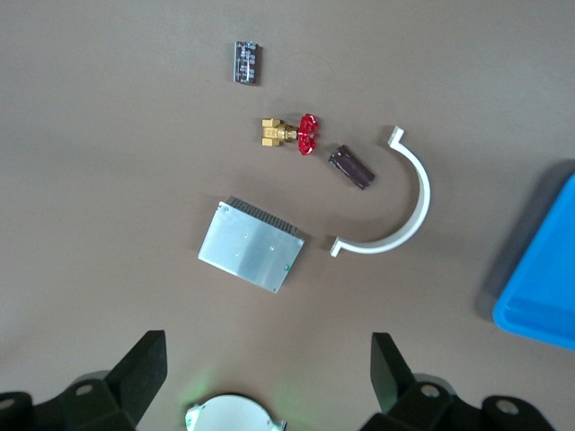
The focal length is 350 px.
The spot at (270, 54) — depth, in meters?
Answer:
0.443 m
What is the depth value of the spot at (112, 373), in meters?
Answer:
0.117 m
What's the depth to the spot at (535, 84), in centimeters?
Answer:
42.5 cm
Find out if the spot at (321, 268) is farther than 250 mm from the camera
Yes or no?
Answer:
yes
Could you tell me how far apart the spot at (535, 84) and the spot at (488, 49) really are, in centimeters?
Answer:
7.4 cm
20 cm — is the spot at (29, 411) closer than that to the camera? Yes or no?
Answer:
yes
